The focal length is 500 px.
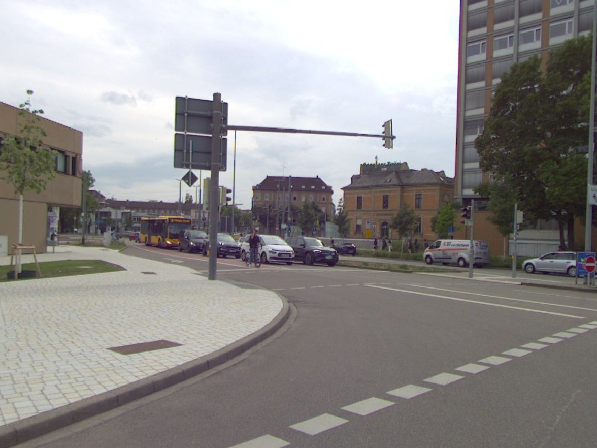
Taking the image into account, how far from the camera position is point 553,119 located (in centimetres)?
3934

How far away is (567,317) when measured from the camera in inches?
416

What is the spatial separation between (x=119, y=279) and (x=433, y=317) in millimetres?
9612

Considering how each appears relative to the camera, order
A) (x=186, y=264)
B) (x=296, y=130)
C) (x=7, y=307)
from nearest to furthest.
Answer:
(x=7, y=307) → (x=296, y=130) → (x=186, y=264)

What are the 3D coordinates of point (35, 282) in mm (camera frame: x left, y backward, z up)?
(7468, -13559, -1583)

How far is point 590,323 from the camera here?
9.86 meters

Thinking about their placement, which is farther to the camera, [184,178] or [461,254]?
[461,254]

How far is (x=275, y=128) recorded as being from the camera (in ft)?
60.2

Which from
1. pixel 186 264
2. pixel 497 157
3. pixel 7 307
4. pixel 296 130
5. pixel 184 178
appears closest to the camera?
pixel 7 307

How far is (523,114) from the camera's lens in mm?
41052

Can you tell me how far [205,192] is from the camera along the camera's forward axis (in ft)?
56.4

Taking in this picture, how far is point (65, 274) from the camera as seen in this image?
16.3 m

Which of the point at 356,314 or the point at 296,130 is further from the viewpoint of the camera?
the point at 296,130

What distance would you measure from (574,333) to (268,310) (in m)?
5.08

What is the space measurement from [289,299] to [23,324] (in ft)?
20.7

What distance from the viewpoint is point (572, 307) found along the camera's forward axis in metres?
12.1

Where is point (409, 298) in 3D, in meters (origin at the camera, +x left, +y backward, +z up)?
(-2.70, -12.82, -1.79)

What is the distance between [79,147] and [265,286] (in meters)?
21.3

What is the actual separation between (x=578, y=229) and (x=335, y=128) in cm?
4293

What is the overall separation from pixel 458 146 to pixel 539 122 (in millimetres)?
34160

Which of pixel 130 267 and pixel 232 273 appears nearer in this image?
pixel 130 267

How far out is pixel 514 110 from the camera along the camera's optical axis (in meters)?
42.7

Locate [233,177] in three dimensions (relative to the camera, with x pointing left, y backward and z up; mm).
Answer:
(6695, -51225, 4583)
